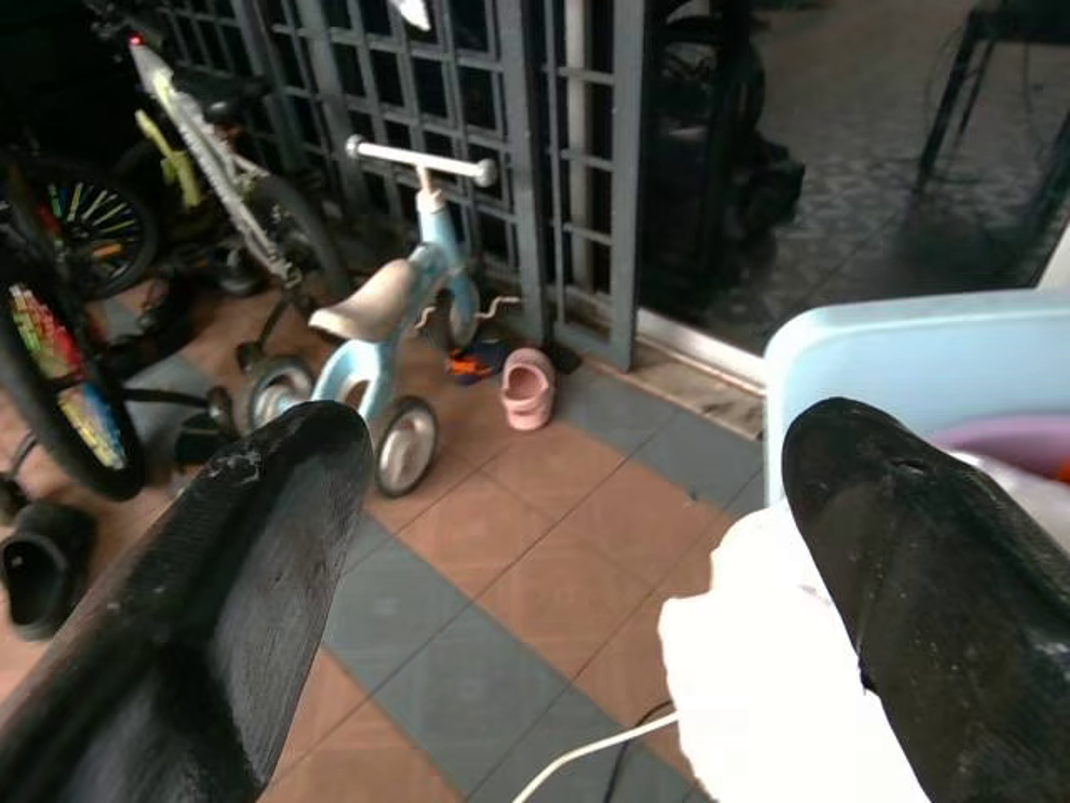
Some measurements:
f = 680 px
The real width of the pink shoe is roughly 3.9 inches.
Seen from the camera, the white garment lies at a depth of 11.6 inches.
